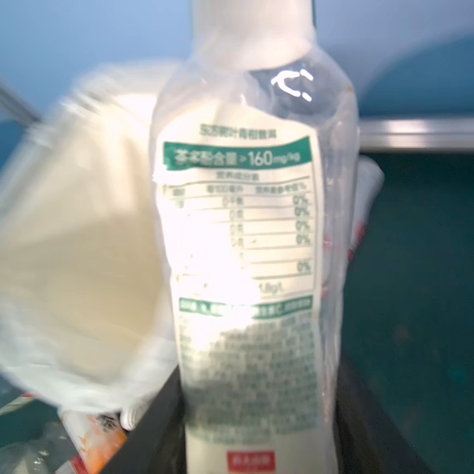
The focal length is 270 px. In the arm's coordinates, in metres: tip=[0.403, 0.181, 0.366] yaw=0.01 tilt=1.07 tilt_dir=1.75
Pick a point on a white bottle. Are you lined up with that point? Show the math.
White bottle: pixel (254, 132)
Spot straight below the gripper: (254, 367)
Error right in the image ≈ 0.015 m
Error up in the image ≈ 0.049 m
Image right, in the arm's axes = (cos(yaw), sin(yaw)) = (cos(0.01), sin(0.01)) = (1.000, 0.010)
Image up, in the arm's axes = (-sin(yaw), cos(yaw)) = (-0.010, 1.000)
Move = error right × image right + error up × image up = 0.015 × (1.000, 0.010) + 0.049 × (-0.010, 1.000) = (0.015, 0.049) m
Target = tip + move = (0.403, 0.181) + (0.015, 0.049) = (0.418, 0.230) m
Length of the move = √(0.015² + 0.049²) = 0.051 m
Lined up (within 0.02 m)? 0.051 ≥ 0.02, so no
